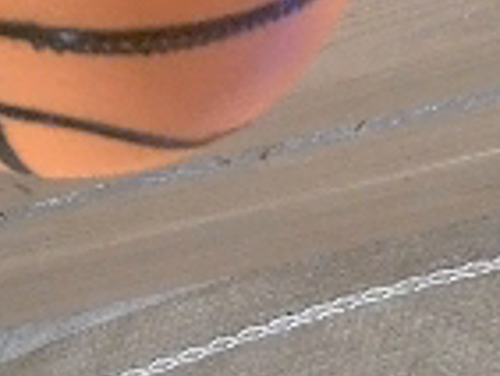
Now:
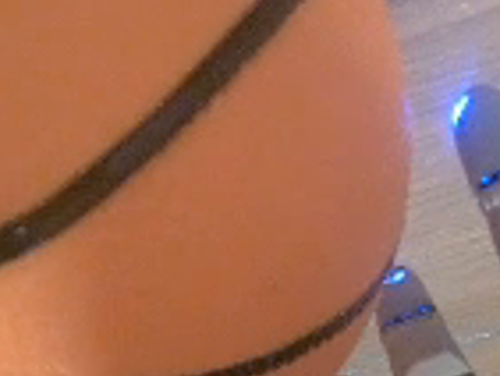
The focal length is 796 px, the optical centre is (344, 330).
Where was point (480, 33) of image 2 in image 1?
out of view
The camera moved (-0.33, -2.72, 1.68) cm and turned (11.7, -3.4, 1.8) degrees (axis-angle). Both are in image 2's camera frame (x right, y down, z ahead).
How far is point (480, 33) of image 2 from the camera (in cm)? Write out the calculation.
Same point in image 1: out of view, so can't triangulate
Depth by eye ~ 22.4 cm
